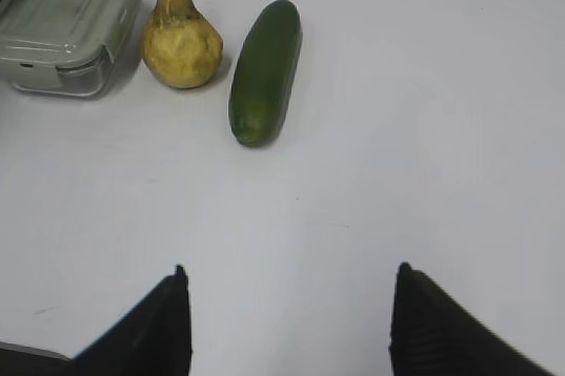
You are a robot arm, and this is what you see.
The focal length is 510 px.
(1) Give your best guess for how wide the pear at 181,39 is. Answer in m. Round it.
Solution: Roughly 0.06 metres.
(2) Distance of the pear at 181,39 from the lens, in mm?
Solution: The depth is 415 millimetres.
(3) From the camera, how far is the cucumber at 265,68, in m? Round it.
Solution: It's roughly 0.43 metres from the lens.
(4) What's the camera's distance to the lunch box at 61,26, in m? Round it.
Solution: The camera is 0.41 metres from the lunch box at 61,26.
